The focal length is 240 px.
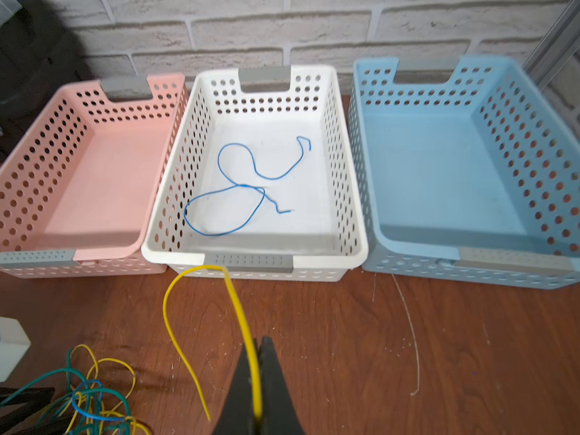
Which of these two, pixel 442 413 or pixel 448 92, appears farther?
pixel 448 92

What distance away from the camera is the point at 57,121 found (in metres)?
0.327

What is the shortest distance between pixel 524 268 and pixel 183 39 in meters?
0.546

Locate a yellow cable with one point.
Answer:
[165, 313]

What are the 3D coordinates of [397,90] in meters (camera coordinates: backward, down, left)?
(-0.402, -0.185, -0.164)

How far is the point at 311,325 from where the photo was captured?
269mm

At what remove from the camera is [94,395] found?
21.8 centimetres

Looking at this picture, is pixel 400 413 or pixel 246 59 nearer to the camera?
pixel 400 413

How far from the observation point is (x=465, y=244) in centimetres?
32.2

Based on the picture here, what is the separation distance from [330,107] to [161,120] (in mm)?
288

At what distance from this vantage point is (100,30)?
39.9 cm

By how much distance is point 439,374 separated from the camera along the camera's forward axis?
258mm

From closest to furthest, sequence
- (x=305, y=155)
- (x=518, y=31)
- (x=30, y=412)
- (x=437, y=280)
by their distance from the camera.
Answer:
(x=30, y=412)
(x=437, y=280)
(x=305, y=155)
(x=518, y=31)

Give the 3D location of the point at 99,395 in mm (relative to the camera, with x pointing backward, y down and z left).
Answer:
(-219, 162, 186)

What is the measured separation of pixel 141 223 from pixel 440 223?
39.3cm

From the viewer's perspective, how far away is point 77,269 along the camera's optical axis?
25.2cm

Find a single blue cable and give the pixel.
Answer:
[237, 188]

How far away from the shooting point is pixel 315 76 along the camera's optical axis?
37.0cm

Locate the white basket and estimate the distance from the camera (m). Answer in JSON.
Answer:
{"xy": [320, 259], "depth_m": 0.219}

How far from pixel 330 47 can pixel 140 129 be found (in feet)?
1.181
